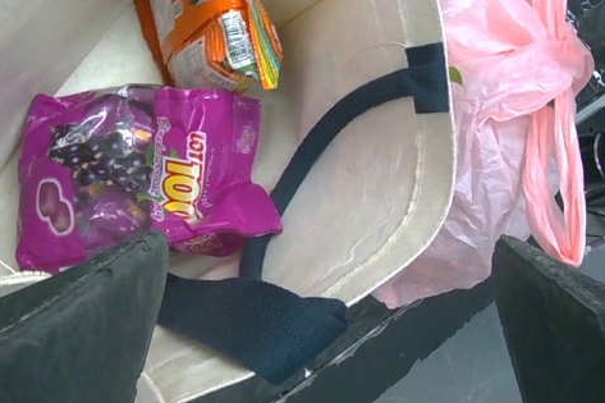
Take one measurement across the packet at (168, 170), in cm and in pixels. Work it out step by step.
Physical size ≈ 15.6 cm
Opposite edges: (20, 184), (254, 163)
Apparent size = √((254 − 20)² + (184 − 163)²) = 235 px
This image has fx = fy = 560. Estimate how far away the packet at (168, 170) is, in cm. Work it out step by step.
Distance from the camera = focal length × physical size ÷ apparent size = 560 × 15.6 ÷ 235 = 37.2 cm
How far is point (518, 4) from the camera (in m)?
0.37
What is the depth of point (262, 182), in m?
0.41
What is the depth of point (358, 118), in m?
0.36
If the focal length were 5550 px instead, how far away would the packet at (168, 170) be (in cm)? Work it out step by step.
Distance from the camera = focal length × physical size ÷ apparent size = 5550 × 15.6 ÷ 235 = 368.4 cm
